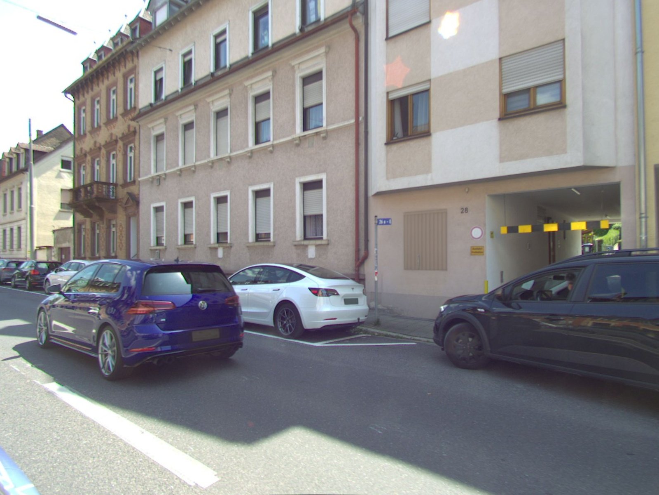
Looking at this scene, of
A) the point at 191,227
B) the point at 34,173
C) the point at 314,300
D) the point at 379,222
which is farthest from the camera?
the point at 34,173

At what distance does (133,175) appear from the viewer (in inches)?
806

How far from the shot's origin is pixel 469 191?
962cm

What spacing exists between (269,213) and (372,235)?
4.46 metres

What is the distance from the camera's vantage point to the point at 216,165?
15.9m

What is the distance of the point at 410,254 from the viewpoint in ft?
36.4

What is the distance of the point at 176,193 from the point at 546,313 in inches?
636

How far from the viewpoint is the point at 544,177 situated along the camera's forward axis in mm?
8660

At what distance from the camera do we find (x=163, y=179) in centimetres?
1847

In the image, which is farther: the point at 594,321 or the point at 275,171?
the point at 275,171

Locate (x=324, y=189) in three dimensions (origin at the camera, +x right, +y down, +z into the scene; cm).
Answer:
(-16, -171, 1240)

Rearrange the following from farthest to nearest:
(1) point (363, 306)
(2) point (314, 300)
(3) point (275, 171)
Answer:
1. (3) point (275, 171)
2. (1) point (363, 306)
3. (2) point (314, 300)

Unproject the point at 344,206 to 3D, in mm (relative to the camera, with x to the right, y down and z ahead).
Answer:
(448, -1142, 11897)

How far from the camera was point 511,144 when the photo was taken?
28.1 feet

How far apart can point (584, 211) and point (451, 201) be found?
9.24m

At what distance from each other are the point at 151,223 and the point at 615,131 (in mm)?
17835

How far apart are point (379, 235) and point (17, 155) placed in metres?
38.1

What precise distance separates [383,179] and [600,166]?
4.53 meters

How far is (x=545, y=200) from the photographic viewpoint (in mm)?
13014

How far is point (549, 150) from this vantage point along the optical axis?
815 centimetres

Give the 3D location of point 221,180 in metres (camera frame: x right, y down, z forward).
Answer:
(-4.17, -2.51, 15.73)

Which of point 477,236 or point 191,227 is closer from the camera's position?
point 477,236
